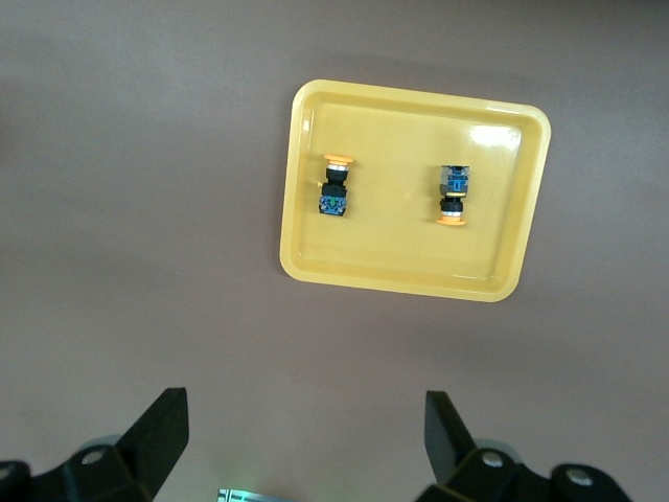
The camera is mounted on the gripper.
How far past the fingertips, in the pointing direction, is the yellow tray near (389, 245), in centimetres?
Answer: 41.8 centimetres
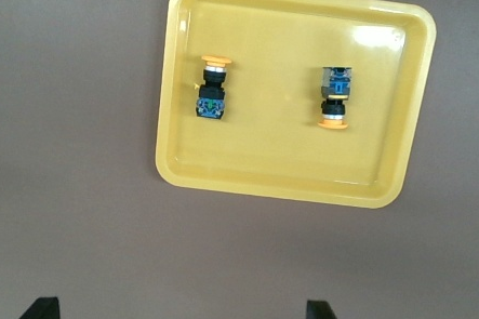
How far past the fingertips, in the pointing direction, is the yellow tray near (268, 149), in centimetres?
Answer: 41.8 centimetres
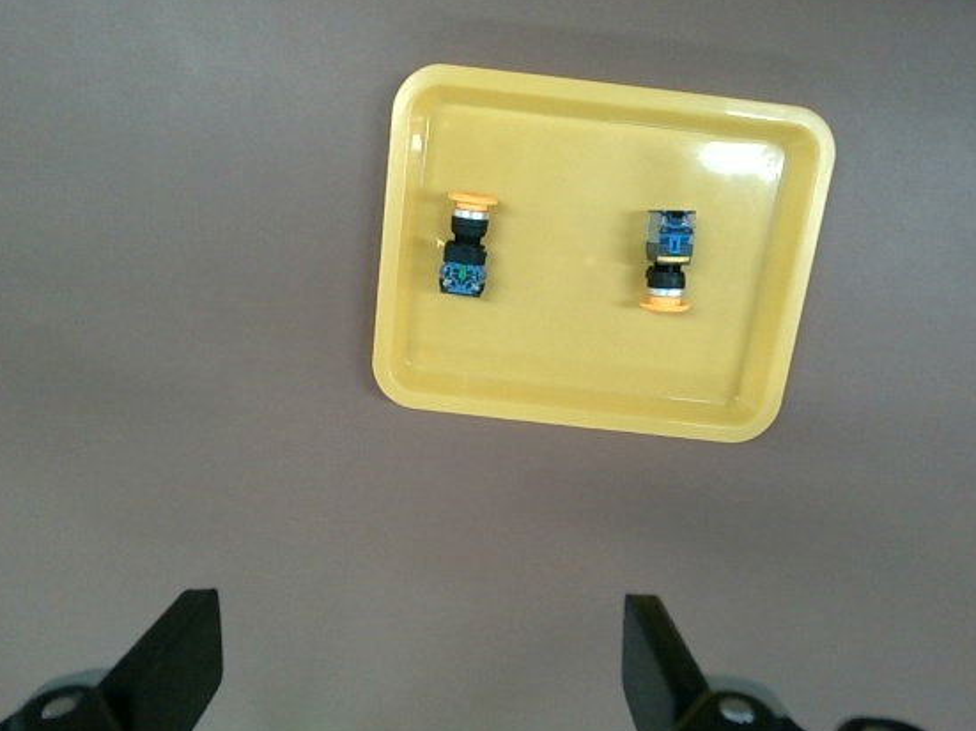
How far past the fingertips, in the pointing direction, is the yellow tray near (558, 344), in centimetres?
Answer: 41.5 centimetres
